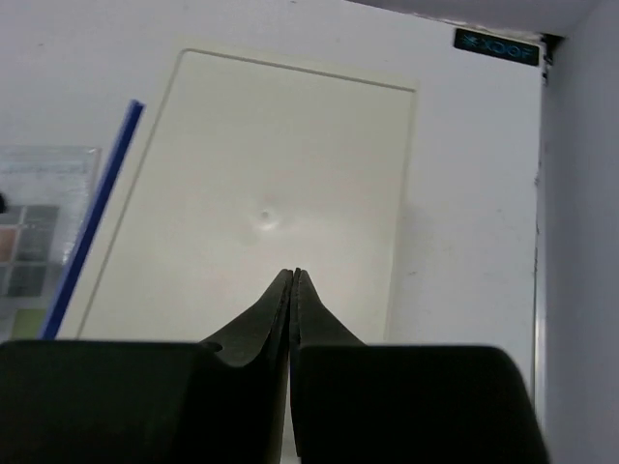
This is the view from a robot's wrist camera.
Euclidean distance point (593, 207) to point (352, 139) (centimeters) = 30.0
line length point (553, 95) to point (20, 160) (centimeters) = 61.7
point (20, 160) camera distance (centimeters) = 38.9
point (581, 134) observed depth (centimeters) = 41.9
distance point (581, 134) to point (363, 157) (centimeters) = 33.8
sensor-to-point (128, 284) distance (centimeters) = 20.0
